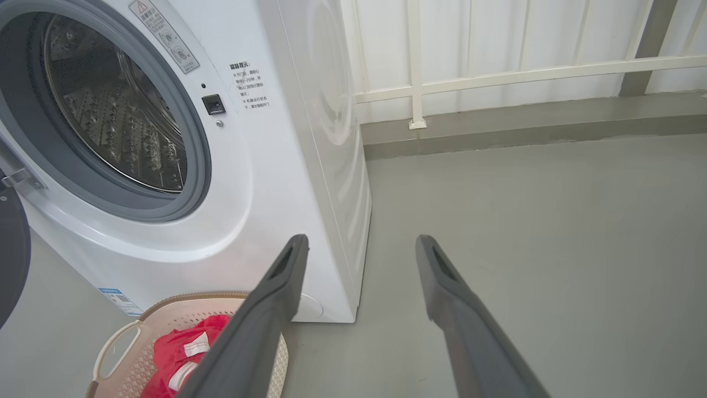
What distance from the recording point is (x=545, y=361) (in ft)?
1.479

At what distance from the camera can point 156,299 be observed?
1.946 feet

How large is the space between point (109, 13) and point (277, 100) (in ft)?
0.662

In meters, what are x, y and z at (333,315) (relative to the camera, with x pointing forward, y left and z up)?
(0.541, 0.036, -0.191)

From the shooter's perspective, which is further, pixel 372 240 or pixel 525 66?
pixel 525 66

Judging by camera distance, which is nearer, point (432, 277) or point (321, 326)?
point (432, 277)

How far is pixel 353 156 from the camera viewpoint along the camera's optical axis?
634mm

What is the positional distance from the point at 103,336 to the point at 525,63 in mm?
1624

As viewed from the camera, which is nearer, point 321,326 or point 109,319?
point 321,326

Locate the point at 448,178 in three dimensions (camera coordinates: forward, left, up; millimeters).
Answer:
(962, -342, 145)

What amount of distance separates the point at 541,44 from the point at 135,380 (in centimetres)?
158.0

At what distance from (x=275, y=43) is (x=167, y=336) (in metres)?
0.527

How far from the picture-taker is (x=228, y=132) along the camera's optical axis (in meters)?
0.341

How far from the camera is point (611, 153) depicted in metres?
0.901

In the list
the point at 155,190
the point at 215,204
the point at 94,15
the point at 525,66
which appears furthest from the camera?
the point at 525,66

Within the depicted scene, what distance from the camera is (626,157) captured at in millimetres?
863

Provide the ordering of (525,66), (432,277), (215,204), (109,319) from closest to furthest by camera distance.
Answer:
1. (432,277)
2. (215,204)
3. (109,319)
4. (525,66)

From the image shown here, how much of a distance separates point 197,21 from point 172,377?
504mm

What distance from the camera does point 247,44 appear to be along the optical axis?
0.263 metres

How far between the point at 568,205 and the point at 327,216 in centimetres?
72.5

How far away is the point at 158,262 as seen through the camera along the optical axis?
50.1 centimetres

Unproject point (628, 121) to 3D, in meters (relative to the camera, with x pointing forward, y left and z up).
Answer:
(0.936, -1.005, 0.356)

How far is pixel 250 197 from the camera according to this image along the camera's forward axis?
1.240ft
